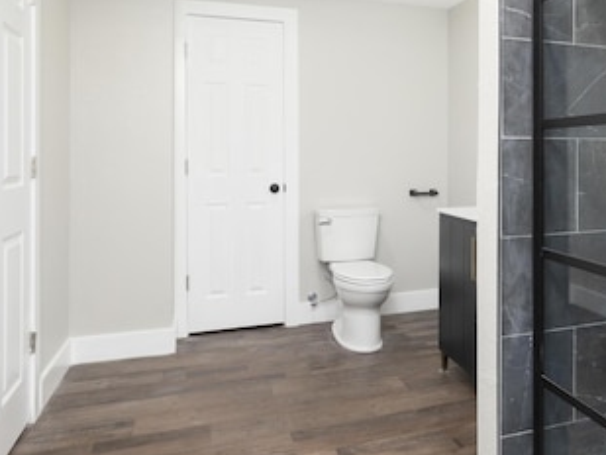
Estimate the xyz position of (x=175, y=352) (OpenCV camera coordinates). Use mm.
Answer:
(-693, 701, 3477)

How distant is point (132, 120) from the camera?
10.7 ft

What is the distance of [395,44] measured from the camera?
147 inches

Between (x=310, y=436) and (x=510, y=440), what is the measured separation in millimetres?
946

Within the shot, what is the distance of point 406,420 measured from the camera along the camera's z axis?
2.42m

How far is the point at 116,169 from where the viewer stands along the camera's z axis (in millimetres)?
3299

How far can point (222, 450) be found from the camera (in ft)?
7.71

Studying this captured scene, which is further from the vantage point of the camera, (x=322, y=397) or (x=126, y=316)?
(x=126, y=316)

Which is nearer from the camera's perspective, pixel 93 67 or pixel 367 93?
pixel 93 67

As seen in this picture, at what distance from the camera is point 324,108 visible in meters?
3.73

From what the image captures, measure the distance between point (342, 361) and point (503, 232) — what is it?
5.79 feet

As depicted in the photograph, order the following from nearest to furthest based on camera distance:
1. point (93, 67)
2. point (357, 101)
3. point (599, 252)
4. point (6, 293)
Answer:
point (599, 252), point (6, 293), point (93, 67), point (357, 101)

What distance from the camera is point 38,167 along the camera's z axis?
2.63 m

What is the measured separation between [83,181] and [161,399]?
1.27 metres

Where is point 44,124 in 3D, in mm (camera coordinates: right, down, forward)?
(-1150, -496, 2721)

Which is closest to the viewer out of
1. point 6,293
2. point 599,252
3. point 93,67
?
point 599,252

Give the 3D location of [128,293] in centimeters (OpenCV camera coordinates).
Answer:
(-94, 35, 340)

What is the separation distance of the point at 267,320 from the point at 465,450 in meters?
1.91

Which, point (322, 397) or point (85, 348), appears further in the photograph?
point (85, 348)

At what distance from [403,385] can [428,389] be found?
13 centimetres

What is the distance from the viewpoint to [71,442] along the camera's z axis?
2533 millimetres

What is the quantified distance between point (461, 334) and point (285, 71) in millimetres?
2097

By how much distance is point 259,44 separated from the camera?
3592mm
